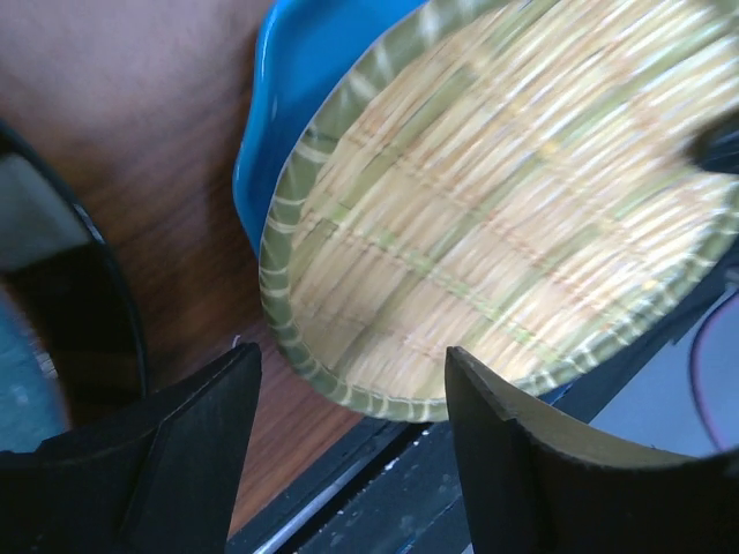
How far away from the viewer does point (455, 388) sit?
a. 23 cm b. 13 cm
b.
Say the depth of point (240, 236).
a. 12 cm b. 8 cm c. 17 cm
c.
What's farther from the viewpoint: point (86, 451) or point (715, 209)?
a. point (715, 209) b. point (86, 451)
a.
